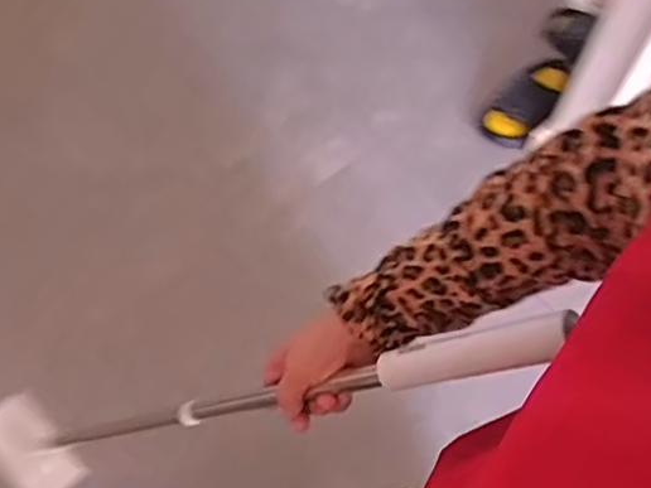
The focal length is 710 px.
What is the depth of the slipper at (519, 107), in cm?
172.5
